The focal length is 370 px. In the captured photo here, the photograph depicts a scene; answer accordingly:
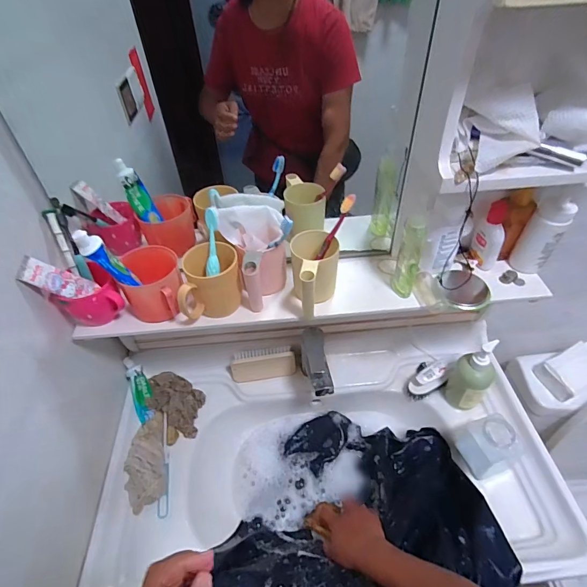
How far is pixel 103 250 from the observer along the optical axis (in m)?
0.523

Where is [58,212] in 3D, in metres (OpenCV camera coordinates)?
(-0.371, -0.127, 0.591)

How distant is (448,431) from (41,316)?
766mm

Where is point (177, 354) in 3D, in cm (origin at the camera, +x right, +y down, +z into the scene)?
(-26.6, 14.1, 86.2)

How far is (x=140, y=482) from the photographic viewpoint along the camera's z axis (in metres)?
0.664

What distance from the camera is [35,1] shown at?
64.3 cm

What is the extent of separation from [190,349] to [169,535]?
1.182ft

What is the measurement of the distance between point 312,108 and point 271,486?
992mm

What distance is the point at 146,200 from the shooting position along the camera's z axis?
0.698 metres

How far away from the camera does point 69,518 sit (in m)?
0.570

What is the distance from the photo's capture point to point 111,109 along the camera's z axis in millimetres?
887

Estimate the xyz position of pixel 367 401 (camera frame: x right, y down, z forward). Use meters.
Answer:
(0.171, 0.249, 0.865)

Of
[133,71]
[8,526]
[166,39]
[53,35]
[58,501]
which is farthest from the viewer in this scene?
[166,39]

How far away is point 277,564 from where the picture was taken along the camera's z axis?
1.959ft

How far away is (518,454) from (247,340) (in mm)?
576

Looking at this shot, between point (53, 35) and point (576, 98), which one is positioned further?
point (53, 35)

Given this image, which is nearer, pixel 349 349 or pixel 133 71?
pixel 349 349

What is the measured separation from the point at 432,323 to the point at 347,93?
675 millimetres

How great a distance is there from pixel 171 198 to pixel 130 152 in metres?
0.325

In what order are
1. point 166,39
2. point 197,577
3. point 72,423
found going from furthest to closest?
point 166,39
point 72,423
point 197,577

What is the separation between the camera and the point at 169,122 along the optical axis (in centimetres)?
168.4

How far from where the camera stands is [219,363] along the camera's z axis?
85.6 cm
